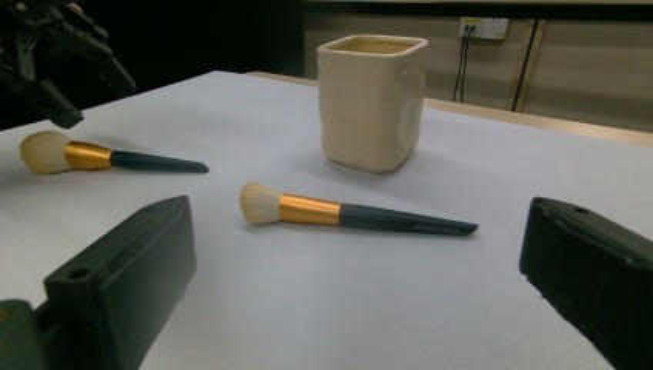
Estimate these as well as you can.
To bring the small brush seen at [268, 207] to the cup seen at [370, 65], is the motion to the right or to the left in the image?
Right.
Does the cup seen at [370, 65] measure narrower than 20 centimetres?
Yes.
The cup seen at [370, 65] stays where it is. Does the small brush seen at [268, 207] need to move up or down in the image to get there?
Up.
